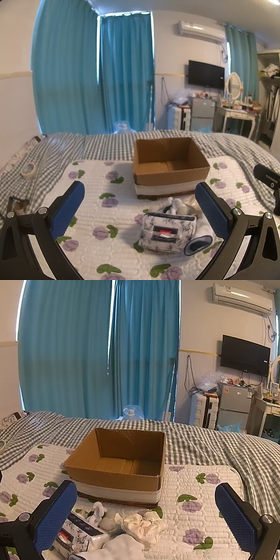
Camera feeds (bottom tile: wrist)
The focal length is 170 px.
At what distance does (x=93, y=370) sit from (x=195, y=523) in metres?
1.86

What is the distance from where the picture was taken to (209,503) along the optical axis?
13.87 inches

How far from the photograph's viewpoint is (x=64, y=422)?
0.80 m

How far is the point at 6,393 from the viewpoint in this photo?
73.2cm

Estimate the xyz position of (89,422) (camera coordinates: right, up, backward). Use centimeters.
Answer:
(-24.6, -0.8, -78.4)

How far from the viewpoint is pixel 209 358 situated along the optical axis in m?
1.96

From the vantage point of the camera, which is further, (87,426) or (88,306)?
(88,306)

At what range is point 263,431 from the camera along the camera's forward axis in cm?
171.4

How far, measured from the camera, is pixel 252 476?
16.32 inches

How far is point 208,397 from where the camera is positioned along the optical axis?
68.26 inches

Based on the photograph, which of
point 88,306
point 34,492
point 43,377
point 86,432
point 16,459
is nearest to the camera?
point 34,492

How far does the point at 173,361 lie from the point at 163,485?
6.777 ft

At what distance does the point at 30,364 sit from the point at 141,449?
3.404 ft

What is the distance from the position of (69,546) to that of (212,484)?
0.39 metres

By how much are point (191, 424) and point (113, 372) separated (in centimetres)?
130.9

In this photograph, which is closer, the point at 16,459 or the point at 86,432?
the point at 16,459

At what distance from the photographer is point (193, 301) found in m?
1.76

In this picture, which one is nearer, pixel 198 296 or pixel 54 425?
pixel 54 425

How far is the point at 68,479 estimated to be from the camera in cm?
43.7

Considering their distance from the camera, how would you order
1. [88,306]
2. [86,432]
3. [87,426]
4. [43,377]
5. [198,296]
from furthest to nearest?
[198,296] → [88,306] → [43,377] → [87,426] → [86,432]

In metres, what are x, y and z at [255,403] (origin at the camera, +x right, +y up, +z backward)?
(1.555, 0.257, -1.844)

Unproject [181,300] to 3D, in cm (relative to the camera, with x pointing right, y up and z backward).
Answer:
(53.9, 167.3, -180.5)

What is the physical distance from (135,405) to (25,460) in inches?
77.84
